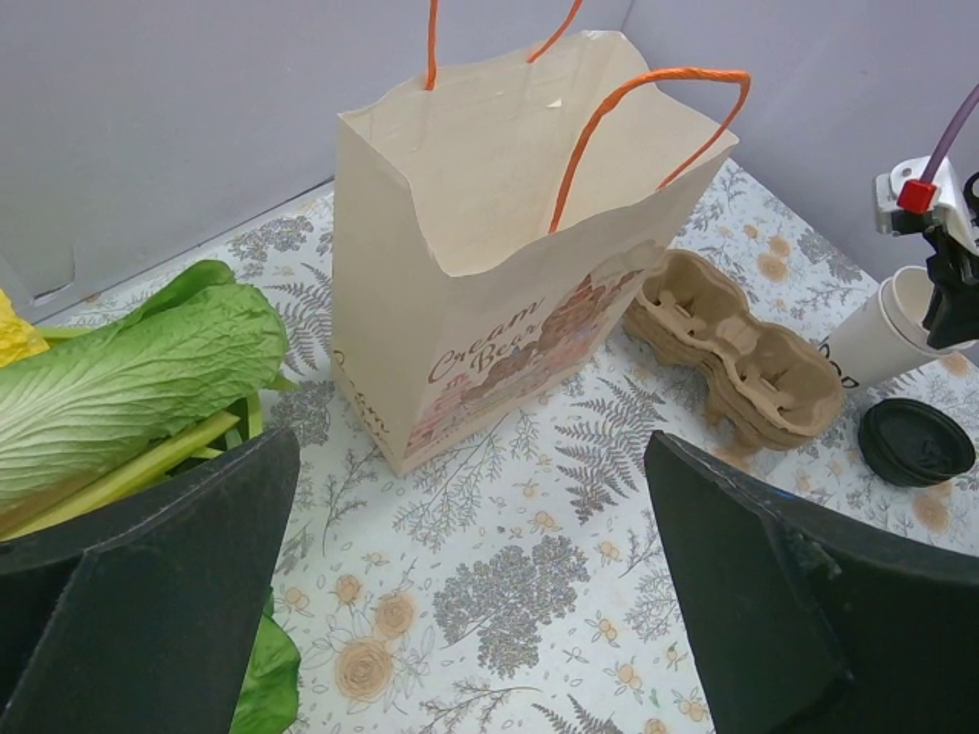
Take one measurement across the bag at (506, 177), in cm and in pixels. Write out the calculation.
Real size ≈ 30.7 cm
Opposite edges: (354, 402), (605, 32)
Apparent size = √((605 − 354)² + (402 − 32)²) = 447 px
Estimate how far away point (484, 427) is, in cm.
52.7
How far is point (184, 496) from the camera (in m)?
0.097
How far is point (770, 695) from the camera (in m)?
0.088
